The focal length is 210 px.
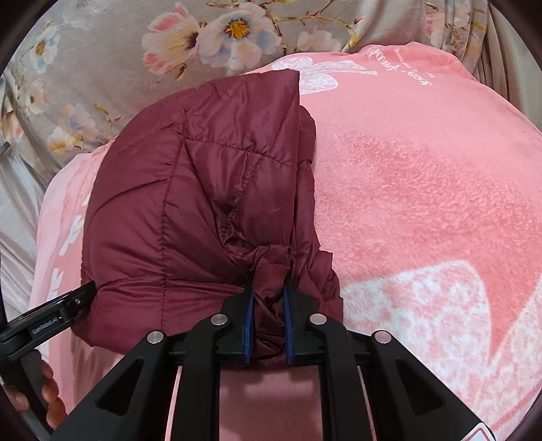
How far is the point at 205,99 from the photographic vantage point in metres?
0.134

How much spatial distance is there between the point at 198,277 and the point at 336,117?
0.794 feet

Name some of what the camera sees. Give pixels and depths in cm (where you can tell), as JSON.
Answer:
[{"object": "jacket", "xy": [189, 204], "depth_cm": 11.1}, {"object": "pink blanket", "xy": [423, 190], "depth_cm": 13.8}, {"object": "grey floral sheet", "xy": [189, 44]}]

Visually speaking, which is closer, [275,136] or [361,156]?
[275,136]

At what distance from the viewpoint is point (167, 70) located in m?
0.398

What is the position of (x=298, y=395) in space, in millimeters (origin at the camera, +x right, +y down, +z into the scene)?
(15, 96, 91)

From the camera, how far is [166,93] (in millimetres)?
464

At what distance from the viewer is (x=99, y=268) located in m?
0.104

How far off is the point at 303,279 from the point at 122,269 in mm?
110

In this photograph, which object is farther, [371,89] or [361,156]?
[371,89]

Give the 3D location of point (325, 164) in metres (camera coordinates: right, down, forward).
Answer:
(0.050, -0.060, 0.189)

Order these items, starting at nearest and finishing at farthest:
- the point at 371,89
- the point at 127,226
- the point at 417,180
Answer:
the point at 127,226
the point at 417,180
the point at 371,89

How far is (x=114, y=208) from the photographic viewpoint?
4.42 inches

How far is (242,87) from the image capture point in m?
0.135

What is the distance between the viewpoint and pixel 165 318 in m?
0.099

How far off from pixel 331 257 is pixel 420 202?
0.087m

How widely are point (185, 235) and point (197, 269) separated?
2.0cm

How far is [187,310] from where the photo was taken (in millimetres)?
104
